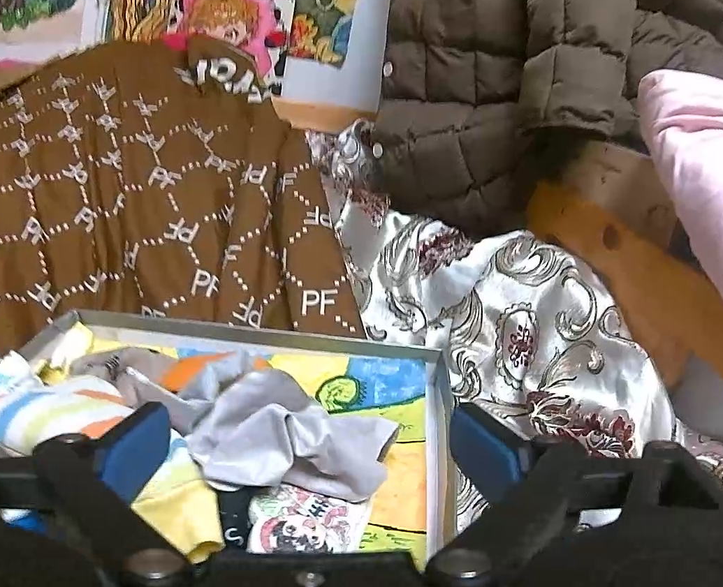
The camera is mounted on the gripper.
What is the range offset of the quilted brown jacket near (527, 42) behind the wooden bed rail near (687, 314) in cm? Answer: The gap is 26.9 cm.
